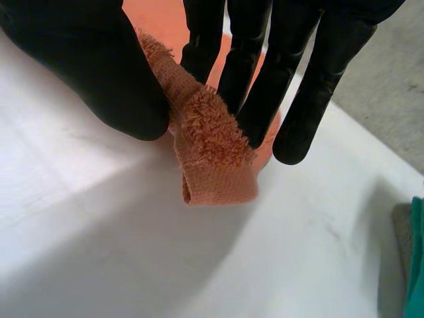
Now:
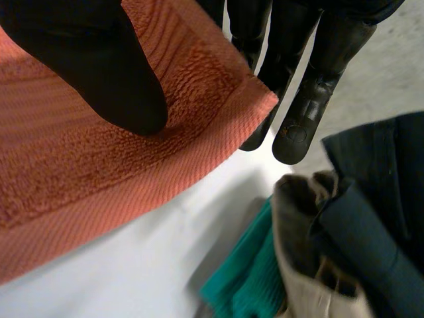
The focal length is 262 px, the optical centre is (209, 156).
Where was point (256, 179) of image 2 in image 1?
[383, 187]
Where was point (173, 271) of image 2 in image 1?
[359, 299]
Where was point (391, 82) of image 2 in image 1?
out of view
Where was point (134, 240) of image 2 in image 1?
[311, 273]
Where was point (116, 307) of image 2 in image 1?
out of view
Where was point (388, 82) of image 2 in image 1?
out of view
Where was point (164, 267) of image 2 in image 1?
[349, 297]
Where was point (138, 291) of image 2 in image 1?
out of view
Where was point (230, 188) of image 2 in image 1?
[365, 202]
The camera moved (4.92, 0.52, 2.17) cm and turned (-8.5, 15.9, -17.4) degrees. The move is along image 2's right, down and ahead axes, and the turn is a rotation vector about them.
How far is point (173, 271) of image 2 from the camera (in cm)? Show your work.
In image 1: (359, 299)
Lens distortion: small
Corrected for the turn = (359, 299) rotated by (8.5, -15.9, 17.4) degrees = (233, 265)
Disparity in x = 233 − 173 = 60 px
Pixels from centre = 233 − 209 = 24 px
Depth = (focal length × move right − pixels from centre × move ahead) ÷ disparity = (262 × 4.92 − 24 × 2.17) ÷ 60 = (1289.04 − 52.08) ÷ 60 = 1236.96 ÷ 60 = 20.6 cm
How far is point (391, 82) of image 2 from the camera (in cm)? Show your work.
In image 1: out of view, so can't triangulate
Depth ≈ 46.4 cm
